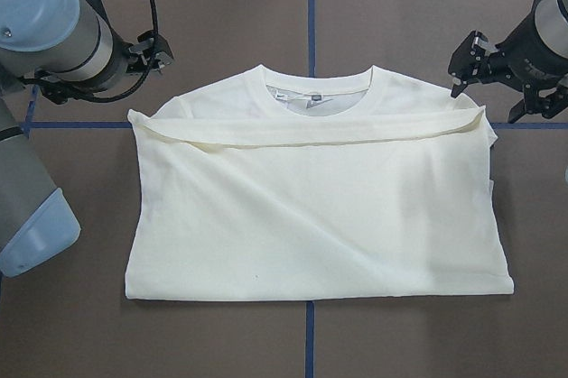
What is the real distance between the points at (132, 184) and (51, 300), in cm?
18.2
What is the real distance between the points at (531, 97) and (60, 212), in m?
0.533
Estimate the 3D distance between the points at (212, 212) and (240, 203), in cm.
3.8
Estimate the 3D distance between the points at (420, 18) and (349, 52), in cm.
12.8
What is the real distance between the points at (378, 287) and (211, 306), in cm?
21.5
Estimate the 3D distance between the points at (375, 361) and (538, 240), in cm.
27.4
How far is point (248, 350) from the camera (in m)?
0.789
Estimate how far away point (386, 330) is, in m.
0.795
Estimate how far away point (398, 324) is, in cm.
79.7
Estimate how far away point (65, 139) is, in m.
0.889
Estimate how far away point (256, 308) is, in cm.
80.2
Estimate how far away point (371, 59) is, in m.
0.936
